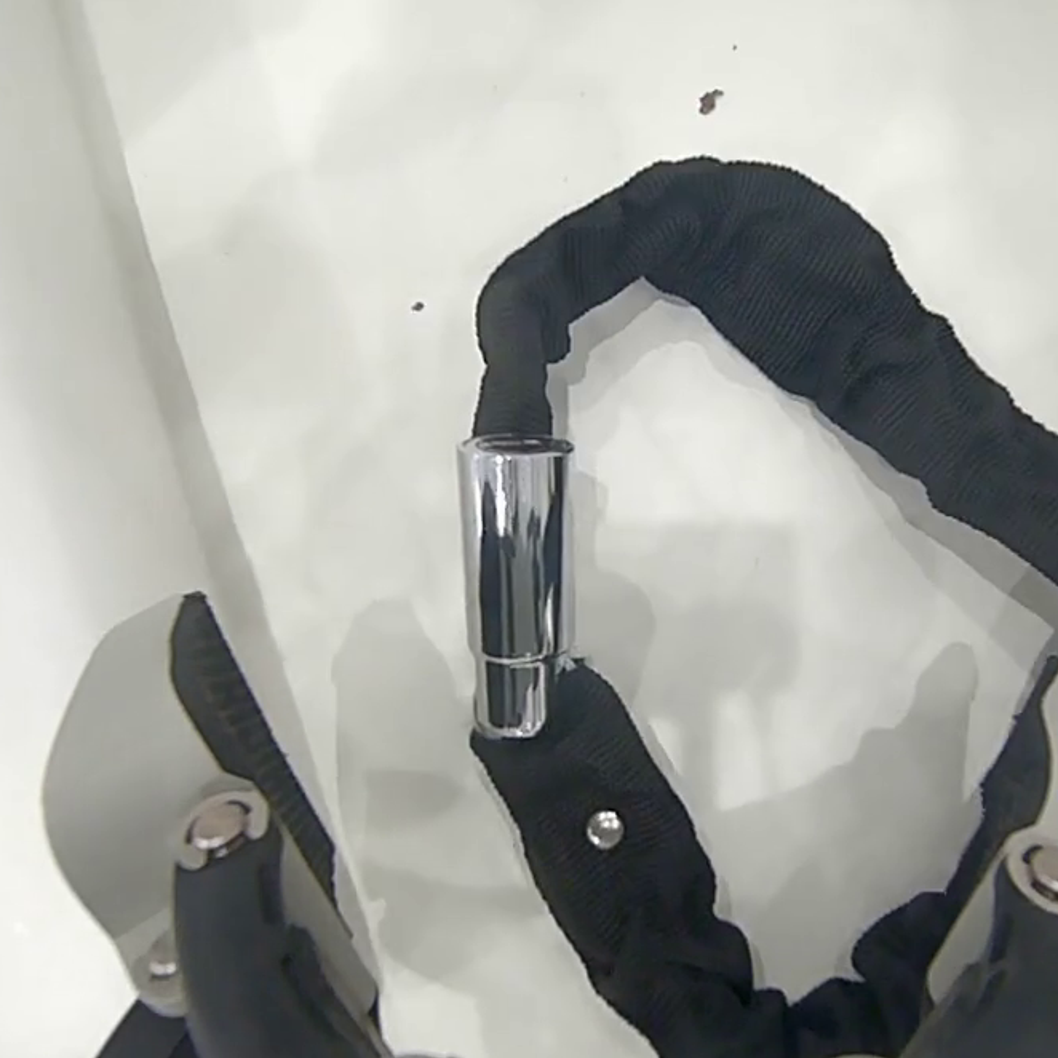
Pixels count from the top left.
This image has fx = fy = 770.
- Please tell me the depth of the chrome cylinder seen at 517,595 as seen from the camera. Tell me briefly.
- 12.3 cm from the camera.
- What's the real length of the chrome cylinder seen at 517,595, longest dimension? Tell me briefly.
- Probably 5.0 cm.
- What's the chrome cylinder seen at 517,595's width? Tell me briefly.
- roughly 1.7 cm
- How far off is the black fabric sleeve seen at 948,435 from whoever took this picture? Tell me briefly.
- Depth: 14.0 cm.
